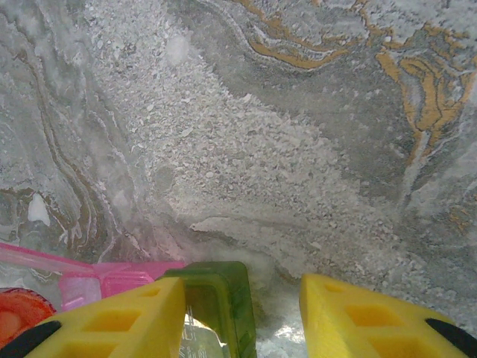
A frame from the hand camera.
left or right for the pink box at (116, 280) left
